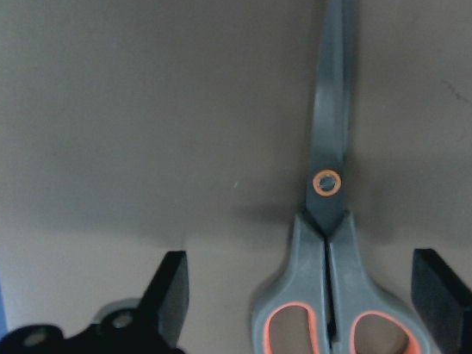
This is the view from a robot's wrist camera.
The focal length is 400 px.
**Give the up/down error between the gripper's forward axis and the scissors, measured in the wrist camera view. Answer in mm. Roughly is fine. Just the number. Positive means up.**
7

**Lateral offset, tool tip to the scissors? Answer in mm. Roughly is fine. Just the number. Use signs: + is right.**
12

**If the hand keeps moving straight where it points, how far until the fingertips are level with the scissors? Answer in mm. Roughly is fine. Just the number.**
8

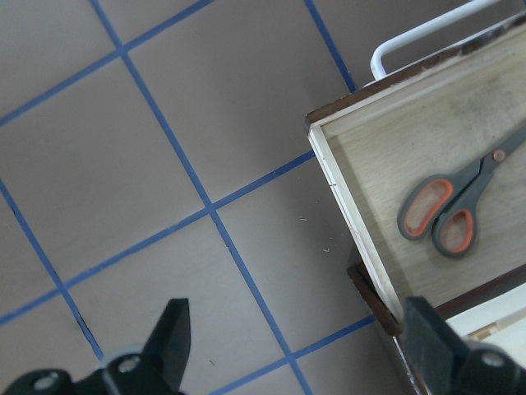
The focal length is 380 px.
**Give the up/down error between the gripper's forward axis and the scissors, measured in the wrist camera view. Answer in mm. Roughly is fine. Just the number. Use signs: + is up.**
28

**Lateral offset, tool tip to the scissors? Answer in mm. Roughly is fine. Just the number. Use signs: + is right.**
161

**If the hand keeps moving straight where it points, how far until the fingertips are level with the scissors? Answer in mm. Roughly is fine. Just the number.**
219

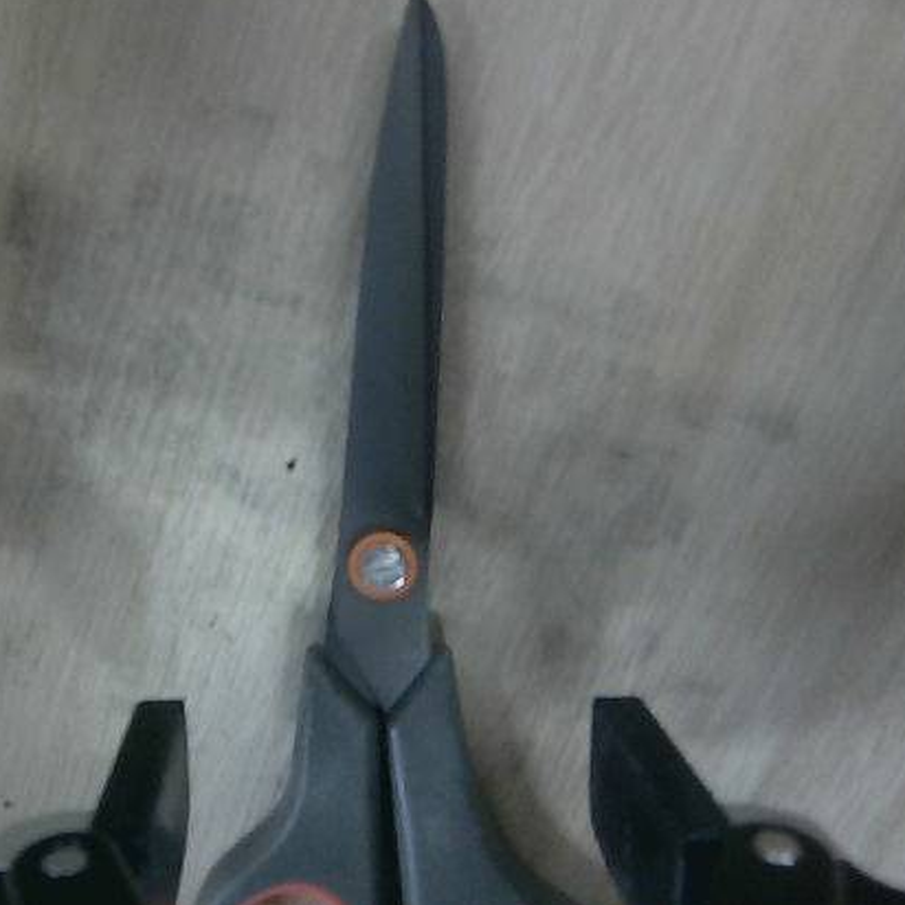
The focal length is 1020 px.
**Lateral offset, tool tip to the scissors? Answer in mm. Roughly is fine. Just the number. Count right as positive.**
-2

